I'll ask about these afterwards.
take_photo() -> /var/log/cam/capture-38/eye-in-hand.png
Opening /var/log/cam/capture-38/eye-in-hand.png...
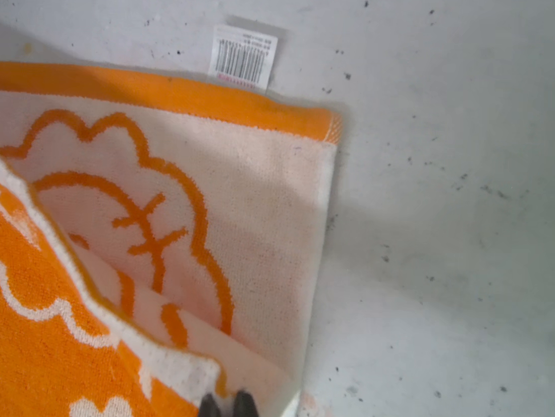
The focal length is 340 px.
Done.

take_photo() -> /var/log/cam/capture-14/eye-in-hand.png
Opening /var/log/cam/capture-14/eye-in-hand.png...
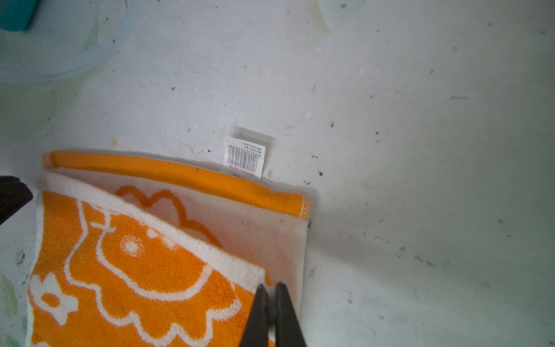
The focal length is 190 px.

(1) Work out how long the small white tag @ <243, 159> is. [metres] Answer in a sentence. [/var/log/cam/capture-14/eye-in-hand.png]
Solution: Based on the photo, the length of the small white tag @ <243, 159> is estimated at 0.030 m.
